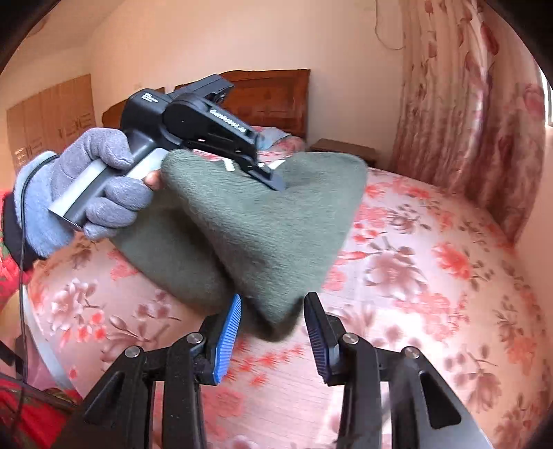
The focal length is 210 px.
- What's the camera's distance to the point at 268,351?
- About 5.7 in.
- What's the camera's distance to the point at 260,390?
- About 4.8 in.
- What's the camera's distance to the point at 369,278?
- About 7.8 in.
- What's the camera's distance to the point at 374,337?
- About 5.8 in.
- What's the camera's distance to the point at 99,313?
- About 6.3 in.
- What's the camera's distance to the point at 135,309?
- About 6.7 in.
